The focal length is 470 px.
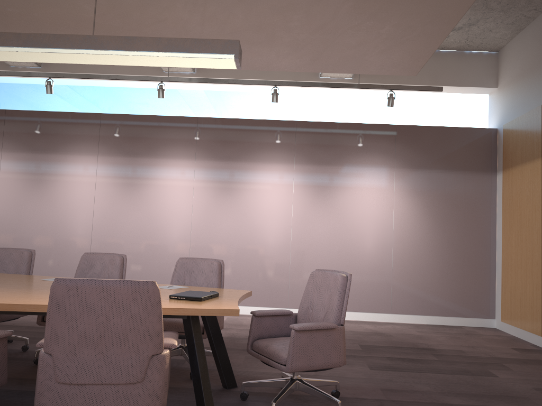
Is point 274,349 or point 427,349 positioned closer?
point 274,349

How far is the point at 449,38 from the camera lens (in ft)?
22.9

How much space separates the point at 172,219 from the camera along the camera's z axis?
7.31 metres

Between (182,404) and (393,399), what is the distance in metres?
1.57

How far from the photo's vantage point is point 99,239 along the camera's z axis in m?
7.32

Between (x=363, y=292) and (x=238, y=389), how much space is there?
3.90 metres

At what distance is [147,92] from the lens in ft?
25.7

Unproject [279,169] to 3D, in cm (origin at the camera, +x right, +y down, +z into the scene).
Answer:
(14, -52, 732)

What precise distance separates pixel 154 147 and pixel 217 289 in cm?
430

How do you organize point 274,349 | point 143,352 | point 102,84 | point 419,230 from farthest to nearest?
point 102,84, point 419,230, point 274,349, point 143,352

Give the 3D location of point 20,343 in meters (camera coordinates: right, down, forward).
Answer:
(-2.52, 1.41, 4.73)

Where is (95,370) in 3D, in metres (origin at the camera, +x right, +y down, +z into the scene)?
(-0.79, 0.75, 2.11)

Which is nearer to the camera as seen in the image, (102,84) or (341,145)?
(341,145)

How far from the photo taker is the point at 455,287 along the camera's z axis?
709 cm

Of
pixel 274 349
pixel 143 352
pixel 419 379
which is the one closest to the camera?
pixel 143 352

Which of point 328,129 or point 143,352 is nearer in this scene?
point 143,352

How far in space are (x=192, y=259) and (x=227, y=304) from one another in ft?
5.47

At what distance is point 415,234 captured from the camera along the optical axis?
717 centimetres

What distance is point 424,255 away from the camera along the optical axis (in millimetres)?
7146

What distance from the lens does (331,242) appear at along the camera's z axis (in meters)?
7.20

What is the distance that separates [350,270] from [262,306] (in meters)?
1.45

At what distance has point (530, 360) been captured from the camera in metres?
5.05

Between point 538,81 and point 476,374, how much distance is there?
13.0ft
